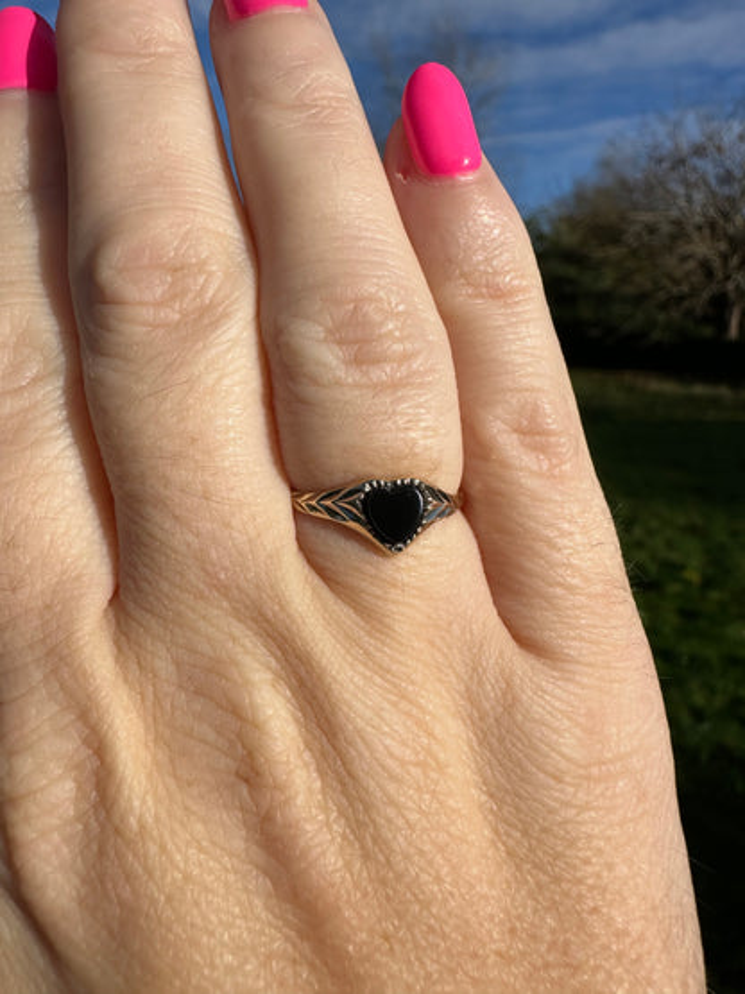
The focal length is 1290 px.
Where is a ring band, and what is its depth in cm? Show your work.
Position in the image: (382, 509)
Edge pixels: (292, 504), (455, 511)
Size in pixels = sqrt((455 - 292)^2 + (511 - 504)^2) = 163 px
Real size: about 1.7 cm
Depth = focal length * real size / size in pixels = 1290 * 1.7 / 163 = 13.5 cm
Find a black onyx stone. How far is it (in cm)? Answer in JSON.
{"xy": [394, 513], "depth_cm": 13.4}
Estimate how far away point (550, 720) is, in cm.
14.0
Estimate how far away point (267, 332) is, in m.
0.139
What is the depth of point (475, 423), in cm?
14.6
